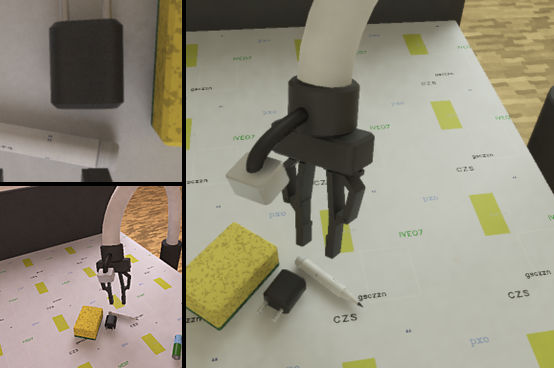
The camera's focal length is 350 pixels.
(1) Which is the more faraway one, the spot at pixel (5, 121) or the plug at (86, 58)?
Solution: the spot at pixel (5, 121)
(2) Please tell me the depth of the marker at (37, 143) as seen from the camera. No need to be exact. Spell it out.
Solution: sixteen centimetres
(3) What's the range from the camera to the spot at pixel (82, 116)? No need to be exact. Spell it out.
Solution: seventeen centimetres
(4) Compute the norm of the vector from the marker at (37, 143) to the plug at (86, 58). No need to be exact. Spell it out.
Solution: five centimetres
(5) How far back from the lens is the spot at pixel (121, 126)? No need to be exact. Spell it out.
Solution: seventeen centimetres
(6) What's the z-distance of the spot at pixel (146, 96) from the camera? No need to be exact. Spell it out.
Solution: seventeen centimetres
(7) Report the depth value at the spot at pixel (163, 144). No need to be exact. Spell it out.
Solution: seventeen centimetres
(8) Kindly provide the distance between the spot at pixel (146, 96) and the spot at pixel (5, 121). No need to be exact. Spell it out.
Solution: seven centimetres
